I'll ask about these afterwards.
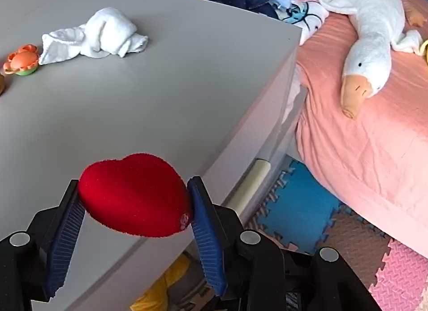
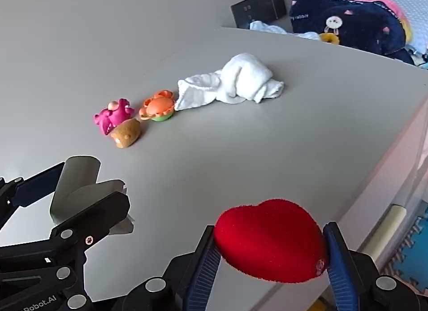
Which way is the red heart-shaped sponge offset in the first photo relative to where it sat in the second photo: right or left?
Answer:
left
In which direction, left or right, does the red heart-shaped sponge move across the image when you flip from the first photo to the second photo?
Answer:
right
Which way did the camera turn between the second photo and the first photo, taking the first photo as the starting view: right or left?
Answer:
left
